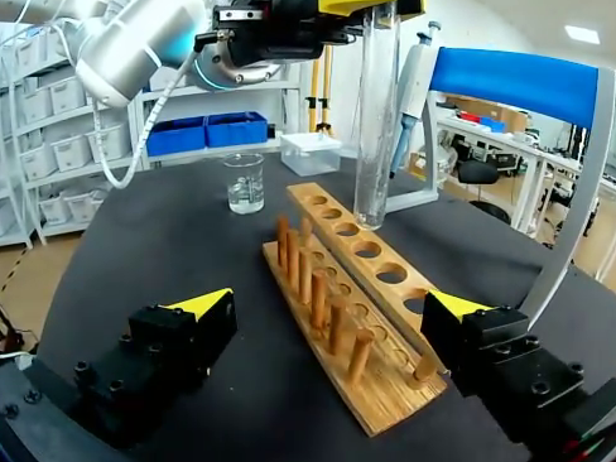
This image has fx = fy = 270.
Question: Give the range difference of the point at (556, 210) relative to the point at (540, 152). Use cm.
Answer: About 93.0 cm.

Question: i need the depth for the point at (466, 18)
Use cm.
Answer: About 227.6 cm.

Question: Please report the distance between the lens and the point at (292, 386). Use cm.
Answer: About 18.2 cm.

Question: What's the z-distance of the point at (235, 169) from the camera? Use cm.
Answer: About 37.7 cm.

Question: How far away does the point at (364, 361) sit from the point where this was shot? Use cm.
Answer: About 15.1 cm.

Question: Depth reading at the point at (386, 91)? Use cm.
Answer: About 12.7 cm.

